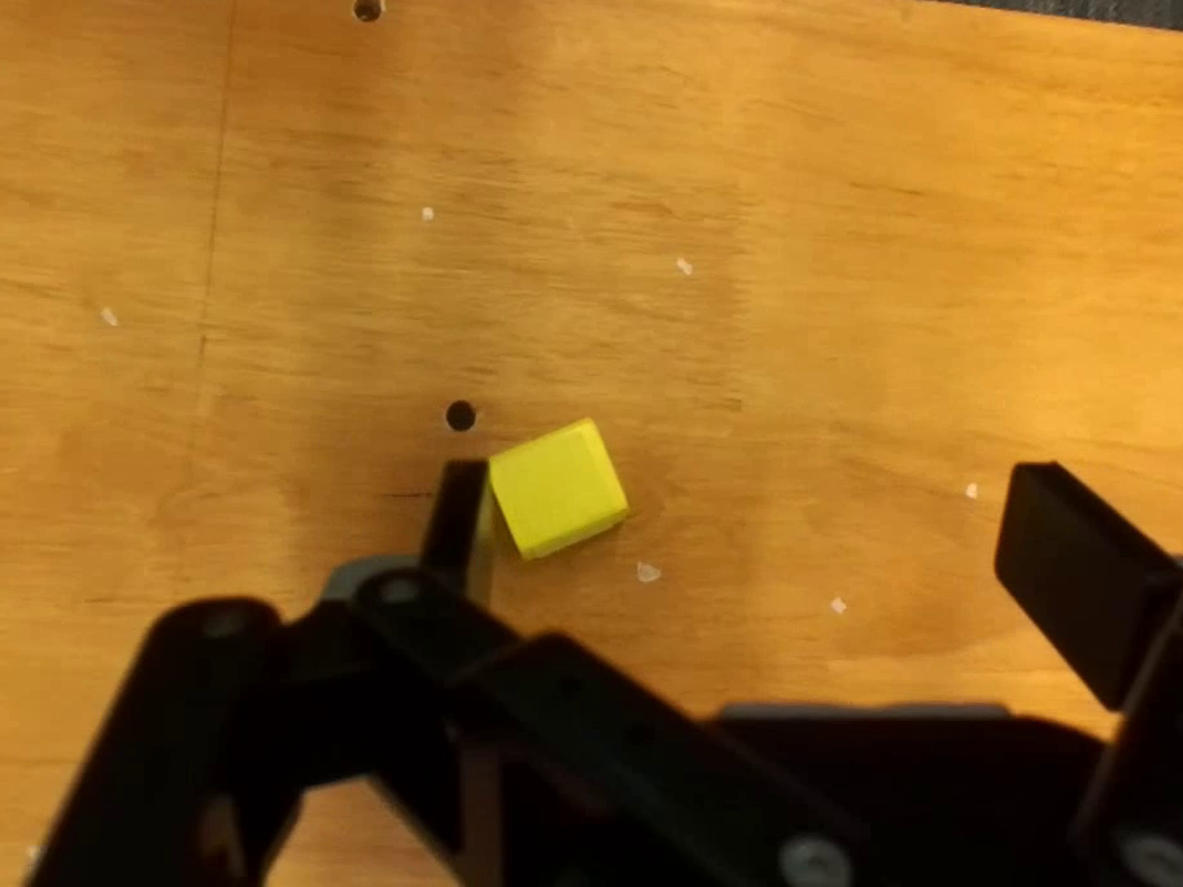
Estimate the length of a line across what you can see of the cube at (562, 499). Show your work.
True span ≈ 3.4 cm
Endpoints: (536, 438), (580, 542)
Span in the image = √((580 - 536)² + (542 - 438)²) = 113 px
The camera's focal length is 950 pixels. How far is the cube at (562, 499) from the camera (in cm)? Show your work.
Depth = focal length × true span / span in the image = 950 × 3.4 / 113 = 28.6 cm
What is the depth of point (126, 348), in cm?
29.2
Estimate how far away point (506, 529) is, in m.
0.298
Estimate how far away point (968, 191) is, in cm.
31.9
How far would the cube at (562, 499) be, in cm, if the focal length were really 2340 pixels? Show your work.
Depth = focal length × true span / span in the image = 2340 × 3.4 / 113 = 70.4 cm
